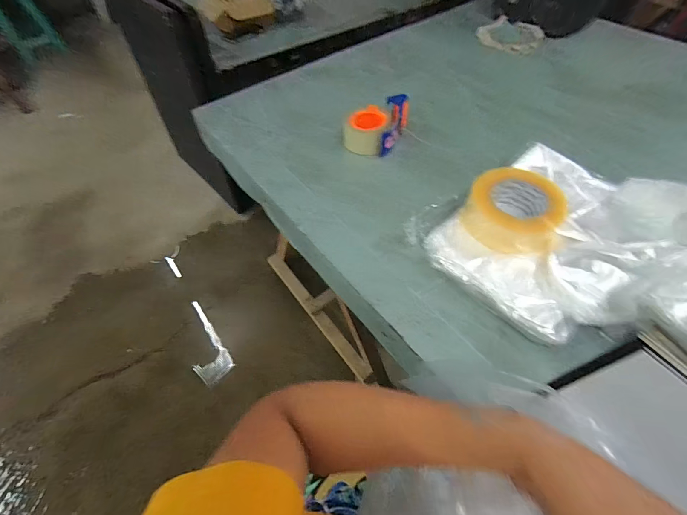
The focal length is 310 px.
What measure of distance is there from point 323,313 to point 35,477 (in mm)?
1198

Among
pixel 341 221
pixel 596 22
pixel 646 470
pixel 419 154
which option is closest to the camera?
pixel 646 470

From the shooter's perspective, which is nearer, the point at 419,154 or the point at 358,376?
the point at 419,154

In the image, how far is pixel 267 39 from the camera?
1404 millimetres

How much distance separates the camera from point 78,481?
1114 millimetres

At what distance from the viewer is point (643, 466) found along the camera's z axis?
0.227 m

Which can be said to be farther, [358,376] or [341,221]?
[358,376]

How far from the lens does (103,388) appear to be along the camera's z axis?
49.00 inches

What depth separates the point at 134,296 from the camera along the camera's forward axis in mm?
1731

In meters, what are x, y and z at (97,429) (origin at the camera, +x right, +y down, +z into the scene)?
(-0.952, 0.668, 1.188)

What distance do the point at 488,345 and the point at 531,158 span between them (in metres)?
0.363

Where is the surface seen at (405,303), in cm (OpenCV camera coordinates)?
(9.0, 6.7, 44.7)

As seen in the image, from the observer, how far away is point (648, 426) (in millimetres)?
219

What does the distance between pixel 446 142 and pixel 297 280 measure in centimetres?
74.4

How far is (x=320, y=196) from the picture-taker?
1.875ft

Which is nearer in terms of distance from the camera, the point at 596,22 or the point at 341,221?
the point at 341,221

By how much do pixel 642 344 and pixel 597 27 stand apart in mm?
1063

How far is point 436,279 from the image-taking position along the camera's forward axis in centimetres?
46.1

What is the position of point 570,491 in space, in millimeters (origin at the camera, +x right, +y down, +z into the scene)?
(120, 124, 162)

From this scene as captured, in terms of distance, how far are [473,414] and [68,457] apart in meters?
1.583

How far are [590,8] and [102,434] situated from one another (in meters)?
2.145

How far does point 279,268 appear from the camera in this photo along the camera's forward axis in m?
1.226

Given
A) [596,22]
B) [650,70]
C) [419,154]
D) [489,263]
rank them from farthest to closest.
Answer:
[596,22] > [650,70] > [419,154] > [489,263]
